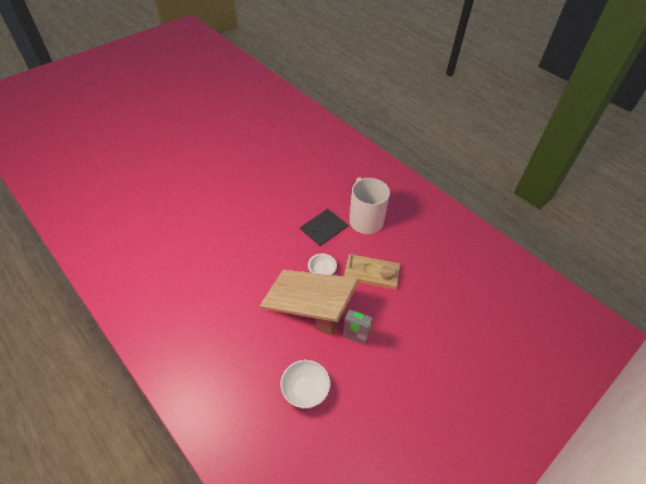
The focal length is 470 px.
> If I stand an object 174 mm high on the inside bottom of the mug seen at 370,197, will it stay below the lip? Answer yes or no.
no
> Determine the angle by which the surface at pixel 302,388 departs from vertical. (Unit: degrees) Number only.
90
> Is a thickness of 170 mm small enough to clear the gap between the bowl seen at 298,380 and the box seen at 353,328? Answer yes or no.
no
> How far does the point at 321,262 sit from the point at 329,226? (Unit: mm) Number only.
119
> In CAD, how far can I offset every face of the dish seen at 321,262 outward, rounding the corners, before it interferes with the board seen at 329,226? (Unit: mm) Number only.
41
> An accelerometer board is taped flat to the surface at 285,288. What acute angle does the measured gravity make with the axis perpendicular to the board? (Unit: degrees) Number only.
25
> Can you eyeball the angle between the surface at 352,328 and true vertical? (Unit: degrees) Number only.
1
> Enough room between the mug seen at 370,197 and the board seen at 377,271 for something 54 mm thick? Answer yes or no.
yes
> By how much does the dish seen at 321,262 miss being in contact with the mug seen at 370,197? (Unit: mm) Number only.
122
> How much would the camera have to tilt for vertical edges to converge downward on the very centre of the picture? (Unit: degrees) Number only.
39
